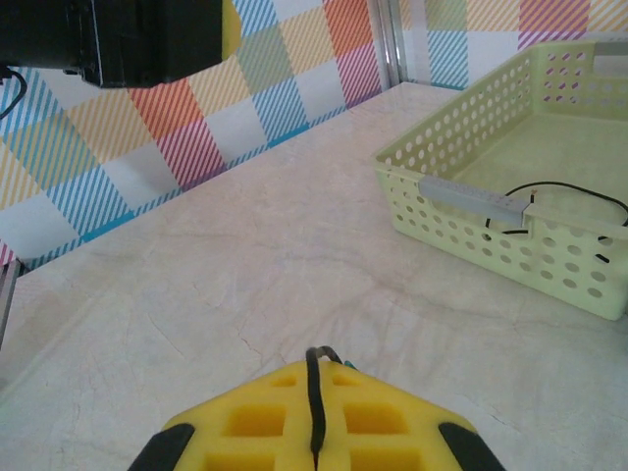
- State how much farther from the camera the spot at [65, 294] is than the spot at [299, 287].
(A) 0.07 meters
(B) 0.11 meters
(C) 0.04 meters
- B
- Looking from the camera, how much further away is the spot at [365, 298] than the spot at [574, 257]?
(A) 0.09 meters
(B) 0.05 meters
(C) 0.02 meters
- A
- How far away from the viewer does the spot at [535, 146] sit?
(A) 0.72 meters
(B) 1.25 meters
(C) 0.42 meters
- C
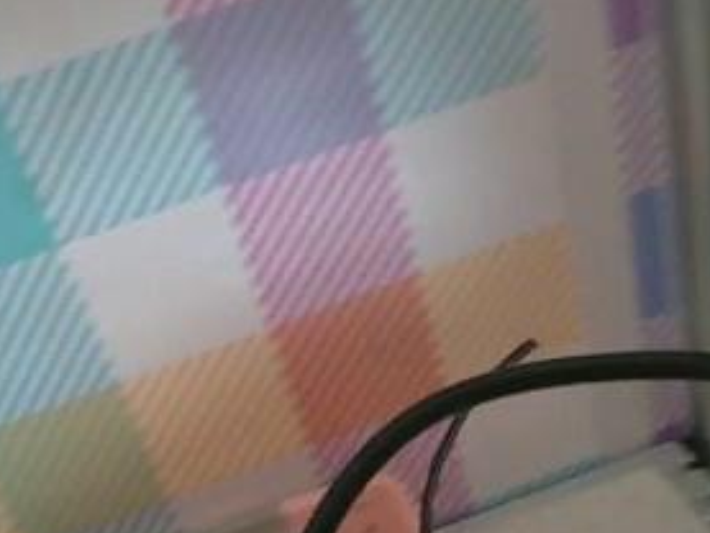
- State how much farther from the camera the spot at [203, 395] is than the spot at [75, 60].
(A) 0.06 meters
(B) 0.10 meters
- B
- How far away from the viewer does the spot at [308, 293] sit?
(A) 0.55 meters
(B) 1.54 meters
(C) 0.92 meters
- A
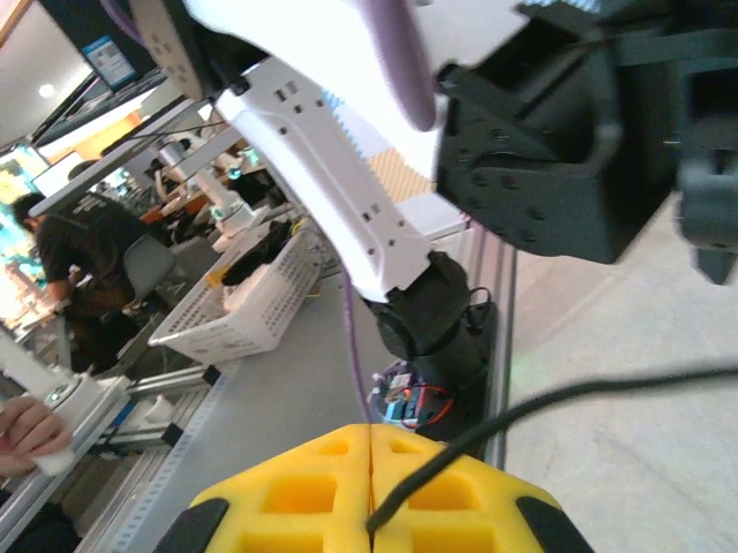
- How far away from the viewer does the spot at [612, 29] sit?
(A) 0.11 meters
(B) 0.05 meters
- A
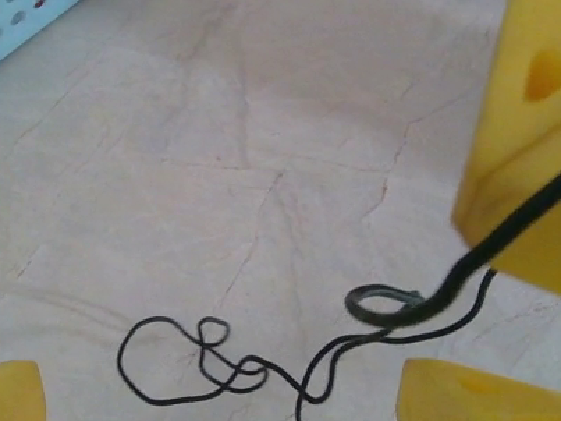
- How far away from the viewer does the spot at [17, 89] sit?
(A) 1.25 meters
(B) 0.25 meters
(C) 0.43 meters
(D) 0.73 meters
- B
